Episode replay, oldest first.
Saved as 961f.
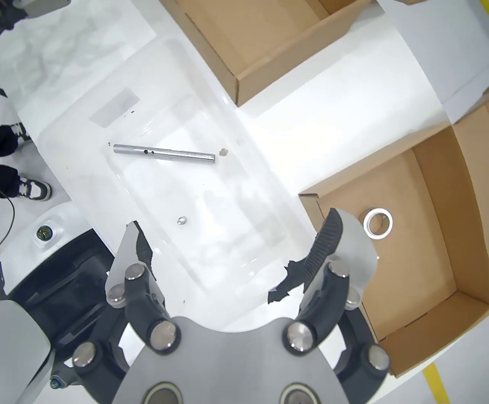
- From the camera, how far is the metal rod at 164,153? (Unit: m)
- 0.281 m
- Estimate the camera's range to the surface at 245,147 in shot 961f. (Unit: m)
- 0.286 m
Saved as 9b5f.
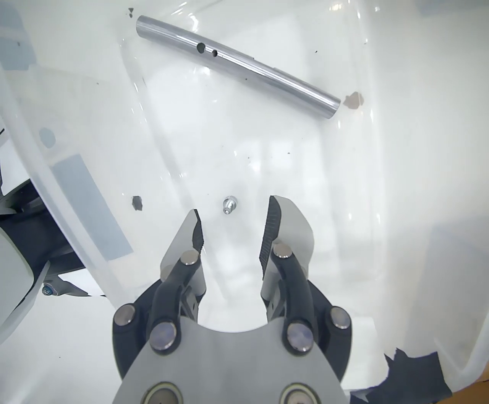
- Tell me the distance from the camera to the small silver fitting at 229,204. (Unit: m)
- 0.175 m
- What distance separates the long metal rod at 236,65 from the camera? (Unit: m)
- 0.127 m
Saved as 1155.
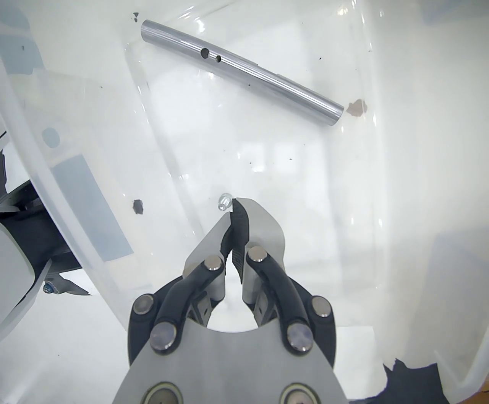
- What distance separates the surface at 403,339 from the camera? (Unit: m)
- 0.201 m
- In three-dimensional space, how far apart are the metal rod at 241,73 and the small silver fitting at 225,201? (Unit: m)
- 0.103 m
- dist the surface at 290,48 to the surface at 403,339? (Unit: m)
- 0.328 m
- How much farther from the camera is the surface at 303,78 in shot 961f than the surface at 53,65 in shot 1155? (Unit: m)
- 0.131 m
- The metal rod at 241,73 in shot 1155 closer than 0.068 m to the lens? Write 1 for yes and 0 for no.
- 0
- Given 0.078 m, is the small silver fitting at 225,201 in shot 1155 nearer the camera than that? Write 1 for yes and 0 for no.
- 0
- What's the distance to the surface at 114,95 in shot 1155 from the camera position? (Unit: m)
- 0.153 m
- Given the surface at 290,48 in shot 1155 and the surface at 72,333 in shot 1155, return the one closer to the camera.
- the surface at 290,48 in shot 1155
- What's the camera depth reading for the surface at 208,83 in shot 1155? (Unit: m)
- 0.141 m
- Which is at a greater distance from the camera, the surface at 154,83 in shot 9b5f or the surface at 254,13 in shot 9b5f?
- the surface at 154,83 in shot 9b5f
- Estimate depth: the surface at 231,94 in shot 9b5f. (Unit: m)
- 0.143 m
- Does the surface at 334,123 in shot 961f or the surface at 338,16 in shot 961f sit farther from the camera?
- the surface at 334,123 in shot 961f
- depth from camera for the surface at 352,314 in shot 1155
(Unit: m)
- 0.199 m
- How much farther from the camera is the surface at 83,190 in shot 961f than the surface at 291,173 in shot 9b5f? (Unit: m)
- 0.124 m
